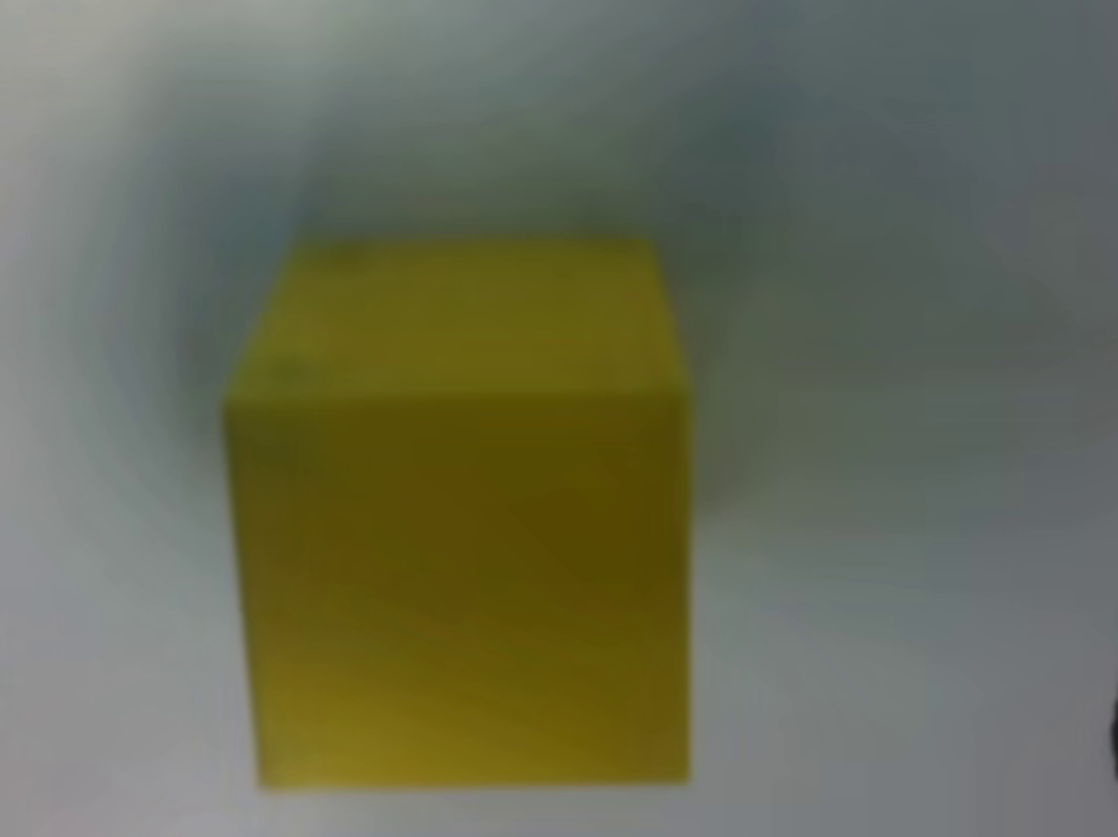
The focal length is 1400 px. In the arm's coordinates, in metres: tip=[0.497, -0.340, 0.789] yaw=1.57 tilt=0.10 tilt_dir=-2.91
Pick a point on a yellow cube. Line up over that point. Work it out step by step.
Yellow cube: at (466, 501)
Going straight down, the gripper lands at: (527, 634)
Error right in the image ~ -0.005 m
Error up in the image ~ 0.013 m
Image right, in the arm's axes = (cos(yaw), sin(yaw)) = (cos(1.57), sin(1.57)) = (0.001, 1.000)
Image up, in the arm's axes = (-sin(yaw), cos(yaw)) = (-1.000, 0.001)
Move = error right * image right + error up * image up = -0.005 * (0.001, 1.000) + 0.013 * (-1.000, 0.001) = (-0.013, -0.005) m
New position = tip + move = (0.497, -0.340) + (-0.013, -0.005) = (0.484, -0.345) m
Distance to move = sqrt((-0.013)**2 + (-0.005)**2) = 0.014 m
Lined up before moving (within 0.02 m)? 0.014 < 0.02, so yes
